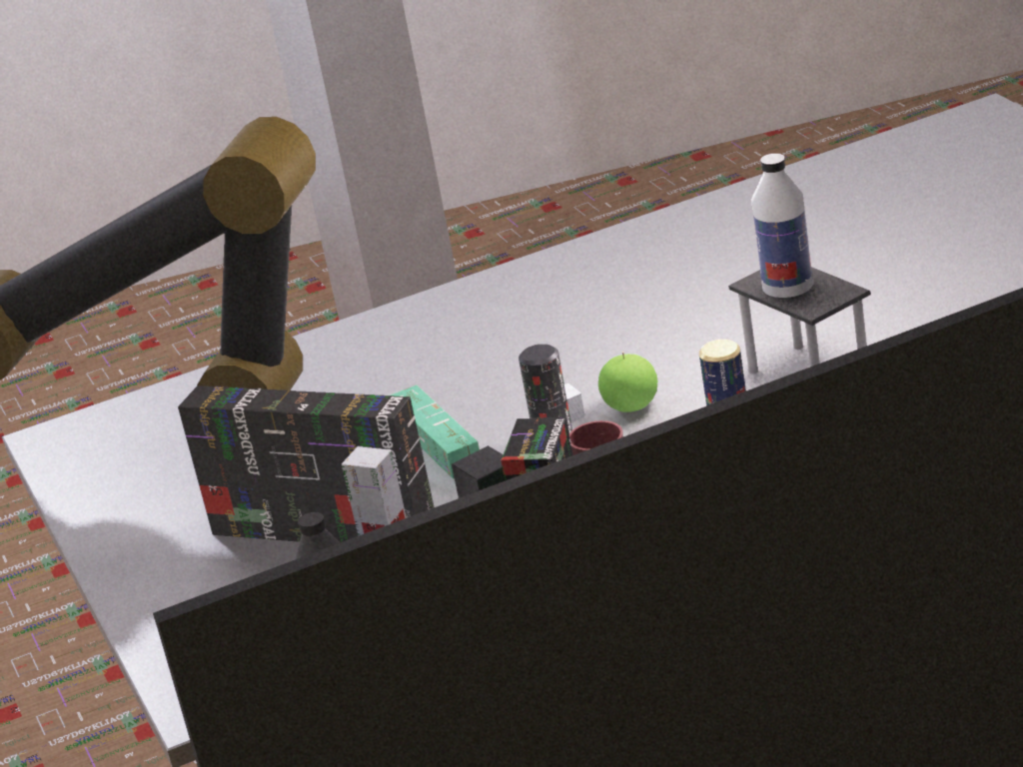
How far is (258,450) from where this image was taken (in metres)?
2.917

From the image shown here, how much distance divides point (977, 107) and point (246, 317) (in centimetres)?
136.9

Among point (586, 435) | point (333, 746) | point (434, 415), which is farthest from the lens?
point (434, 415)

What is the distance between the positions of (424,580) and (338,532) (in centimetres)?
65.8

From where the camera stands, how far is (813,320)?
2.983m

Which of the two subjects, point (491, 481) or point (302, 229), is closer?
point (491, 481)

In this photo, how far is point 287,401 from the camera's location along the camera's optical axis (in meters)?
2.890

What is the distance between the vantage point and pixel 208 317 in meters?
5.321

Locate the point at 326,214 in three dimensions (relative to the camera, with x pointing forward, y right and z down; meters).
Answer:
(4.771, -0.378, -0.345)

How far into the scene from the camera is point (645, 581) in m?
2.407

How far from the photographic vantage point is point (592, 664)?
242.2 centimetres

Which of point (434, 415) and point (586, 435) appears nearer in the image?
point (586, 435)

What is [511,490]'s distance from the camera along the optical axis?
7.527 ft

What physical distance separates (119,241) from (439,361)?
54.3 centimetres

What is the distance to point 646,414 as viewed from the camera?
3.105m

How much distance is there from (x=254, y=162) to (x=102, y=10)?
8.057ft

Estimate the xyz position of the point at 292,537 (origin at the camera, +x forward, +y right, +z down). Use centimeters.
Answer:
(297.2, -27.9, 19.6)

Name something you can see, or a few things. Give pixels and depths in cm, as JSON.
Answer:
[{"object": "can", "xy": [543, 383], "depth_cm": 301.5}, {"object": "bottle", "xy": [781, 232], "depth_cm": 300.1}]
